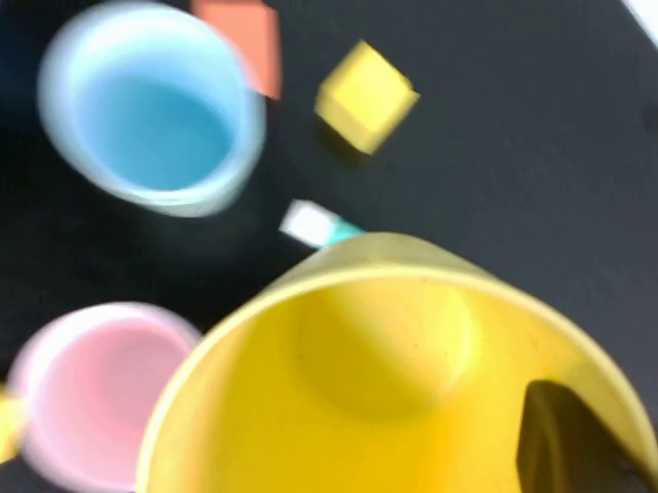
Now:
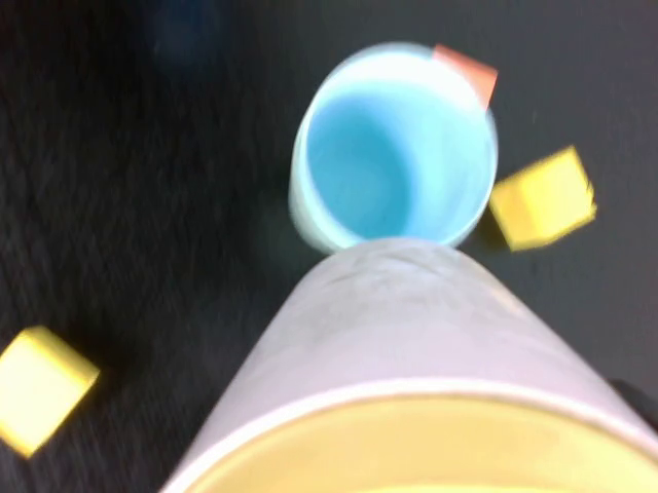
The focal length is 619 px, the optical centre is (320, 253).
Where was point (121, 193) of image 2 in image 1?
out of view
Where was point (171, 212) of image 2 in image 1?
[34, 221]
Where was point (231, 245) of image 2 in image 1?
[101, 232]
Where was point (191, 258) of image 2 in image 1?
[68, 255]
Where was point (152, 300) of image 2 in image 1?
[45, 304]
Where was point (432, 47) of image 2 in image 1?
out of view
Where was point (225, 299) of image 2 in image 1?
[112, 281]
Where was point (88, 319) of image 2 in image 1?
out of view
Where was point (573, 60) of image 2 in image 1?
out of view
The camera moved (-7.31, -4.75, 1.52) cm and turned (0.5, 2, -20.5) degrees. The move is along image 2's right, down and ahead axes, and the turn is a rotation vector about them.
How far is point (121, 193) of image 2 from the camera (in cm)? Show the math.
Same point in image 1: out of view, so can't triangulate
Depth by eye ≈ 30.7 cm
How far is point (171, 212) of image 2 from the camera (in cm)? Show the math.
Same point in image 1: (34, 221)
Lens distortion: small
With the camera's turn undone = (34, 221) rotated by (-0.5, -2, 20.5) degrees = (37, 122)
Disparity in x = 37 - 171 = -134 px
Pixels from centre = 37 - 320 = -283 px
Depth = (focal length * move right - pixels from centre * move ahead) / disparity = (619 * (-7.31) - (-283) * 1.52) / (-134) = (-4524.89 - (-430.16)) / (-134) = -4094.73 / (-134) = 30.6 cm
